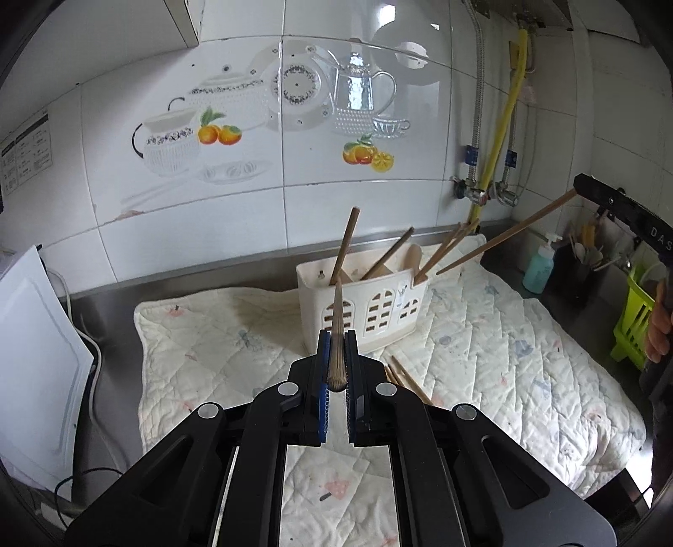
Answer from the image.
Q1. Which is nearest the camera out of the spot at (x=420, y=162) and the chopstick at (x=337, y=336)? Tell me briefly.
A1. Should be the chopstick at (x=337, y=336).

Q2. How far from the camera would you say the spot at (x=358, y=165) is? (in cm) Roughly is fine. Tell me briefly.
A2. Somewhere near 42cm.

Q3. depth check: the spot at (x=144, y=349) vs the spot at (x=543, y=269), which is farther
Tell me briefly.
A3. The spot at (x=543, y=269), by depth.

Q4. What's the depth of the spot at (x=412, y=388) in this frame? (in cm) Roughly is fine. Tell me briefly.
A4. About 33cm from the camera.

